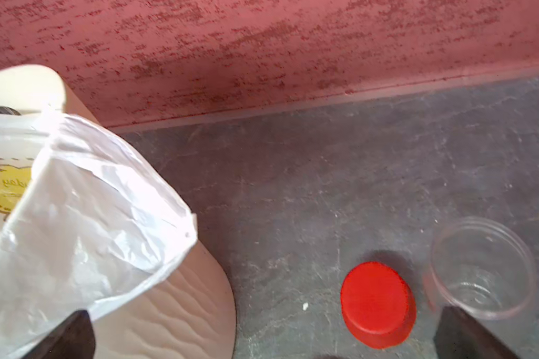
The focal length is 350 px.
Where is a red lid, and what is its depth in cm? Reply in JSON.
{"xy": [378, 301], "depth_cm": 33.7}
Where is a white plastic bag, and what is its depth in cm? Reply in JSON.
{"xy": [97, 233], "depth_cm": 19.4}
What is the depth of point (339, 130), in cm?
51.8
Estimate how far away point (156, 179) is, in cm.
20.1
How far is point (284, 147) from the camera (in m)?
0.537
